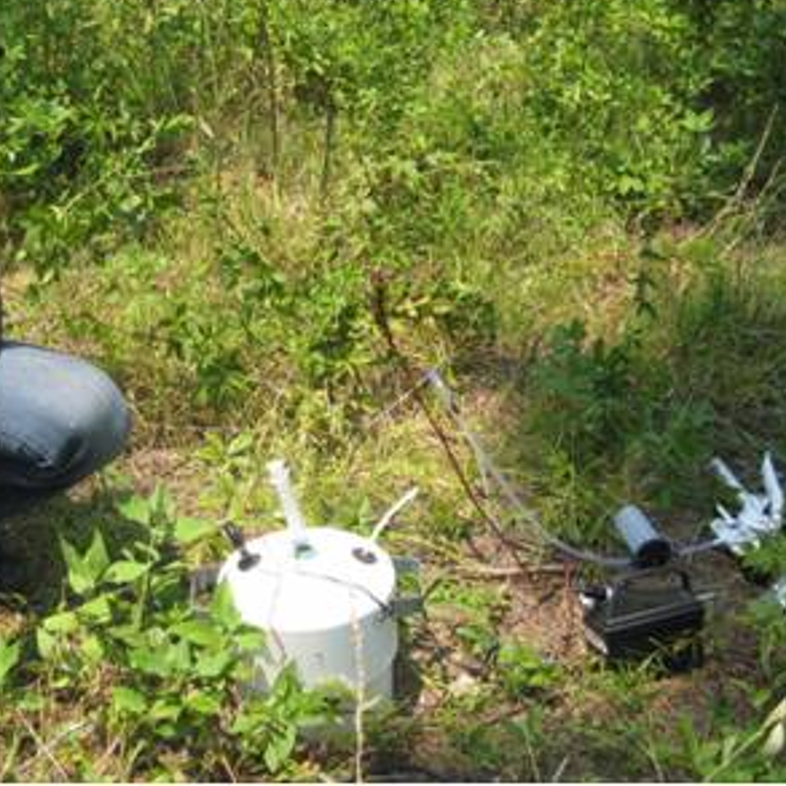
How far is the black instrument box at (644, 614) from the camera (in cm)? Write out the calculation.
Endpoints: (582, 620), (705, 620)
True size ≈ 20.0 cm
Apparent size = 705 − 582 = 123 px
Focal length ≈ 1440 px
Depth = focal length × true size / apparent size = 1440 × 20.0 / 123 = 234.1 cm
